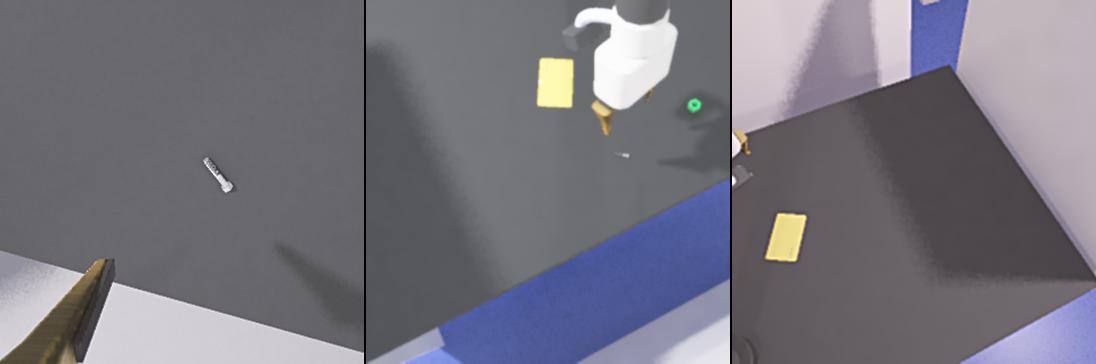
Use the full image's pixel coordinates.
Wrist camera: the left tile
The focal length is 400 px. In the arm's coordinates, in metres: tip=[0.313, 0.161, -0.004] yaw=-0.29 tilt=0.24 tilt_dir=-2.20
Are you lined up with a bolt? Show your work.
Bolt: at (218, 175)
Where the gripper would land: (249, 128)
Error right in the image: about -0.012 m
Error up in the image: about -0.025 m
Image right, in the arm's axes = (cos(yaw), sin(yaw)) = (cos(-0.29), sin(-0.29)) = (0.958, -0.286)
Image up, in the arm's axes = (-sin(yaw), cos(yaw)) = (0.286, 0.958)
Move = error right * image right + error up * image up = -0.012 * (0.958, -0.286) + (-0.025) * (0.286, 0.958) = (-0.019, -0.021) m
Target = tip + move = (0.313, 0.161) + (-0.019, -0.021) = (0.294, 0.140) m
Length of the move = sqrt((-0.019)^2 + (-0.021)^2) = 0.028 m
Lined up (within 0.02 m)? 0.028 >= 0.02, so no
